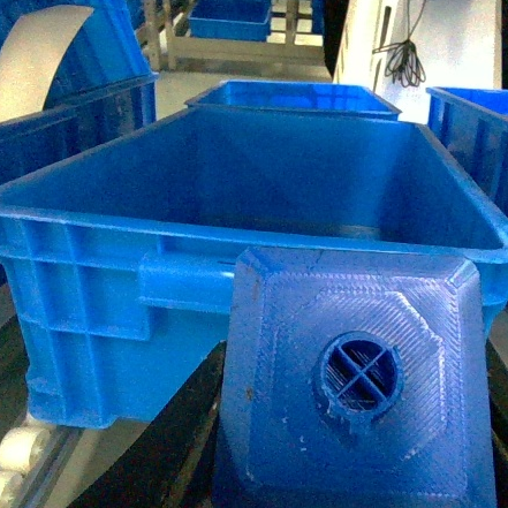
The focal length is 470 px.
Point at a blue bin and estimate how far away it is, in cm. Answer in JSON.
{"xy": [119, 242], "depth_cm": 25.3}
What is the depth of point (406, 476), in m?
0.065
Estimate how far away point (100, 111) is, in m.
0.714
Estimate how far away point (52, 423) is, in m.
0.331
